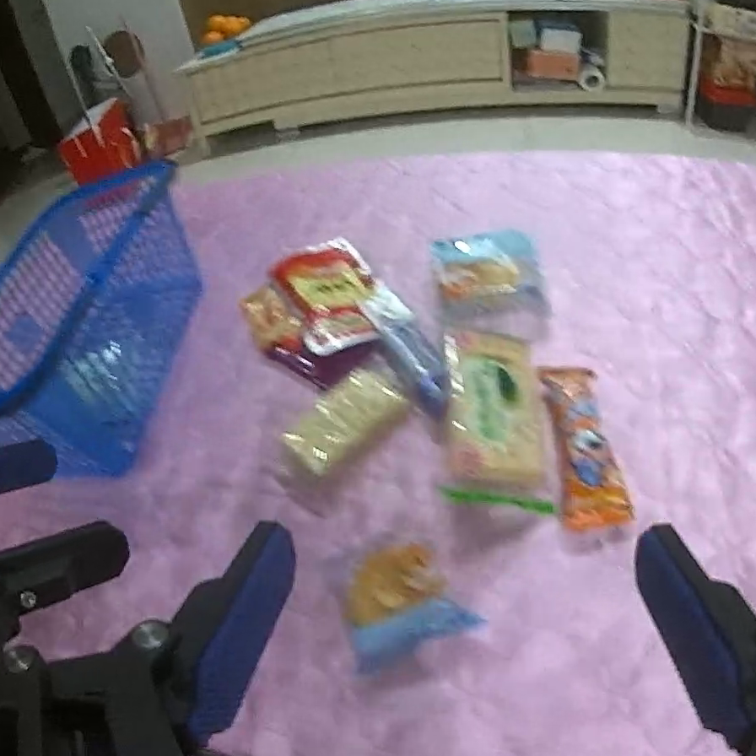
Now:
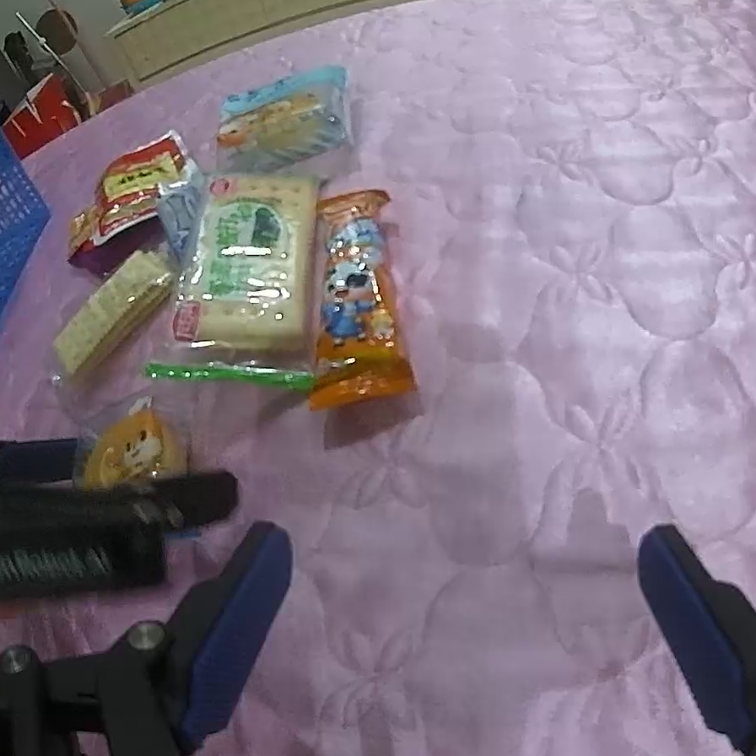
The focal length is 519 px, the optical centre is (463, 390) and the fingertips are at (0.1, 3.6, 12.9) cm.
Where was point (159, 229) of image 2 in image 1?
[383, 354]
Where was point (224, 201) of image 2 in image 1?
[468, 354]
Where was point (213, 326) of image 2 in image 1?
[494, 467]
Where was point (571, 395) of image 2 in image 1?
[713, 524]
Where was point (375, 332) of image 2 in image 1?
[612, 483]
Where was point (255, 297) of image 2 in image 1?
[514, 444]
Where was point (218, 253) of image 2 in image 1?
[477, 402]
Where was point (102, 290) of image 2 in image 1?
[332, 400]
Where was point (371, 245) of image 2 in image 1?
[597, 418]
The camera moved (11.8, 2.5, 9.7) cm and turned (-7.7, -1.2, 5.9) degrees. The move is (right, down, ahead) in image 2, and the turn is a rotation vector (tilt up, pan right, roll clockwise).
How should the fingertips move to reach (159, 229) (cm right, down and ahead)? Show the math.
Same point in image 1: (383, 354)
Lens distortion: too large to triangulate
Estimated depth ≈ 25.3 cm
Right of the camera ≈ -17.7 cm
Down from the camera ≈ -9.3 cm
Offset = (right, down, depth) - fingertips = (-17.7, -9.3, 25.3) - (0.1, 3.6, 12.9) = (-17.8, -12.9, 12.4) cm
If I closed now, would that point be between the fingertips? no
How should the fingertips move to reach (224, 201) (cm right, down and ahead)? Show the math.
Same point in image 1: (468, 354)
Lens distortion: too large to triangulate
Estimated depth ≈ 21.4 cm
Right of the camera ≈ -11.3 cm
Down from the camera ≈ -8.9 cm
Offset = (right, down, depth) - fingertips = (-11.3, -8.9, 21.4) - (0.1, 3.6, 12.9) = (-11.4, -12.5, 8.5) cm
If I closed now, would that point be between the fingertips? no
